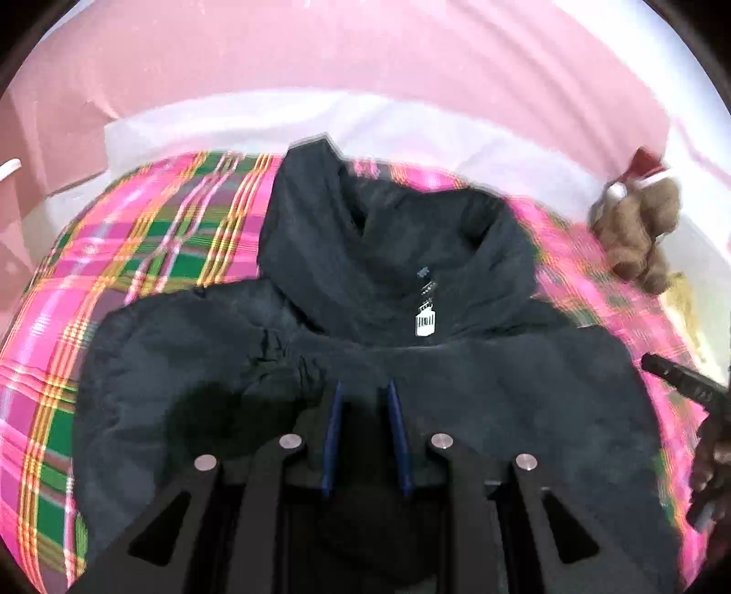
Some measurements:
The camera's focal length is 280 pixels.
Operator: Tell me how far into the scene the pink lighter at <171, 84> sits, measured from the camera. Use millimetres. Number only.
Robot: No pink lighter visible.
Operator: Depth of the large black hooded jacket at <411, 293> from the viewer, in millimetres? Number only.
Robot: 224
